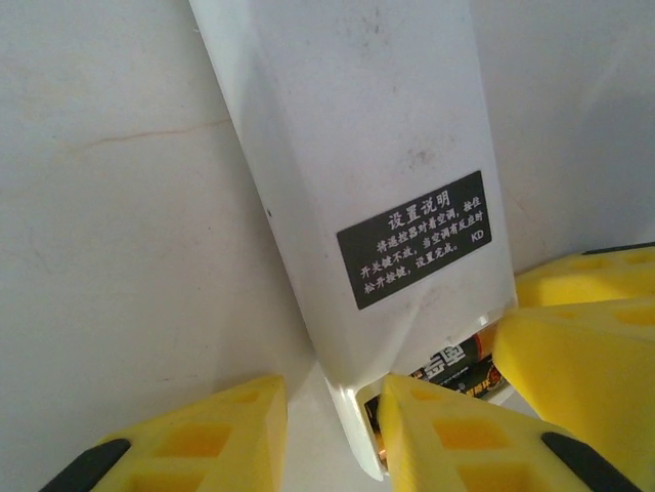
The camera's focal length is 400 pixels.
- What distance is the remote control near column 380, row 153 from the camera at, in mm? Answer in JSON.
- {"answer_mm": 77}
- What distance is the point at column 193, row 391 from the camera at, in mm? Answer in JSON.
- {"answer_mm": 86}
- What is the depth value of the point at column 504, row 93, in mm? Answer in JSON.
- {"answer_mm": 116}
- In this picture, how far from the camera is the point at column 469, row 23, in mm? Answer in JSON.
- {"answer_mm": 82}
- Work out which of the point at column 242, row 414 and the point at column 309, row 420 is closer to the camera. Answer in JSON.
- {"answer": "point at column 242, row 414"}
- What's the depth to the point at column 424, row 332, in mm? Answer in JSON.
- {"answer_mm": 89}
